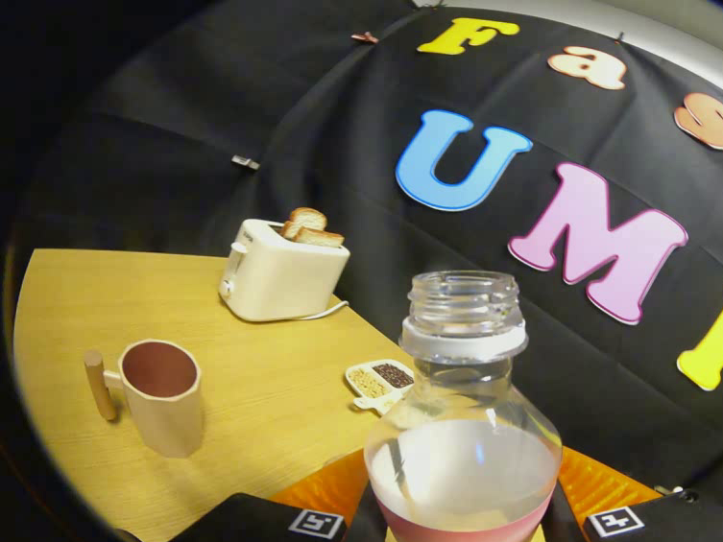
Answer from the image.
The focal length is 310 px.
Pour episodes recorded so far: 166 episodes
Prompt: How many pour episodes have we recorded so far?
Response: 166 episodes

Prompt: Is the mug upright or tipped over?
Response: The mug is standing upright.

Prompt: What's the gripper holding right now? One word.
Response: Bottle

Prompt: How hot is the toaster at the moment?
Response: I can't tell the toaster's temperature from a photo.

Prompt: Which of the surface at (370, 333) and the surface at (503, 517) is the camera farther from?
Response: the surface at (370, 333)

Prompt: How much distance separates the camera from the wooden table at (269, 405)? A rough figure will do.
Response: 35 cm

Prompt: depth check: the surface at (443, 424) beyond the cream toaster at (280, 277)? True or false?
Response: false

